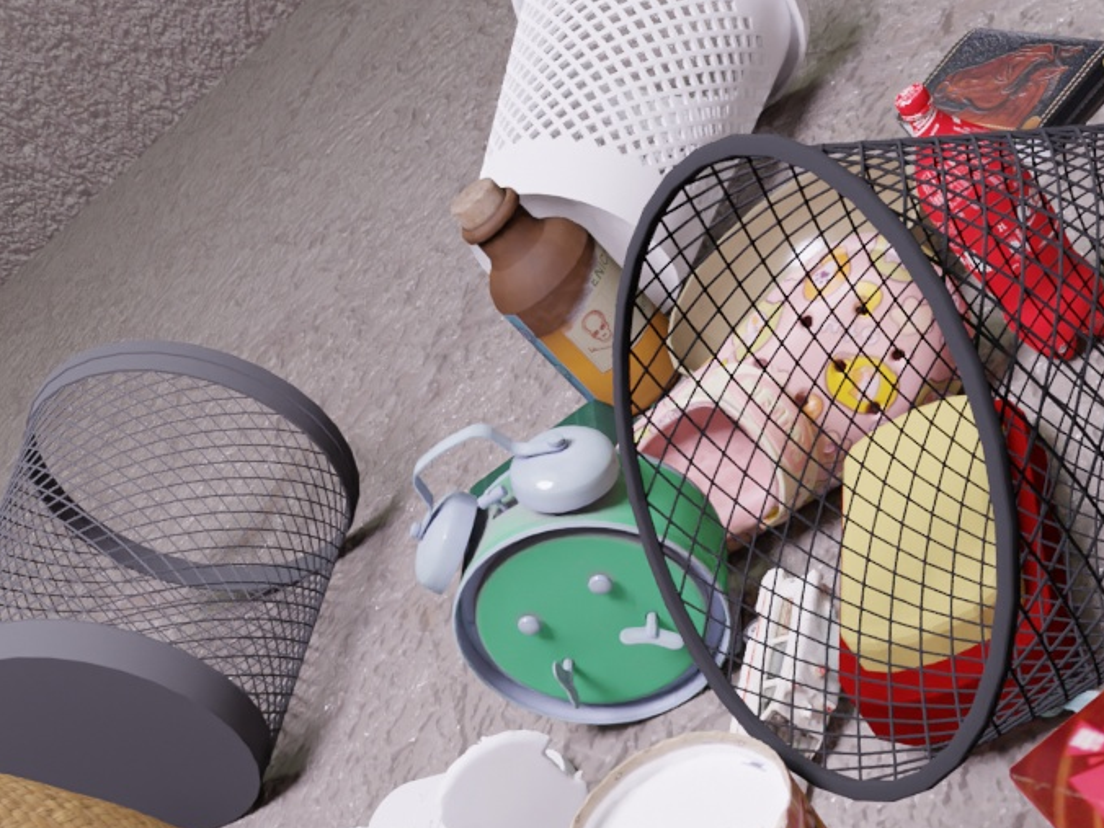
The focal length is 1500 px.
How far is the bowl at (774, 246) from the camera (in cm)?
76.9
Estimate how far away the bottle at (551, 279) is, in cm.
85.0
